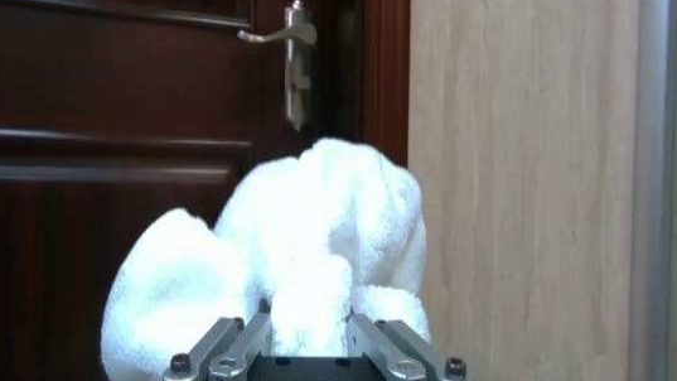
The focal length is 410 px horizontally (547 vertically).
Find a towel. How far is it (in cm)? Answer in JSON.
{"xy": [318, 234], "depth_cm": 20.3}
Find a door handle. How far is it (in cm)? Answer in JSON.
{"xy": [298, 34], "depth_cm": 63.1}
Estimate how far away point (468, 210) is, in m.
0.631
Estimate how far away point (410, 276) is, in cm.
23.1
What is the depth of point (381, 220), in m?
0.217
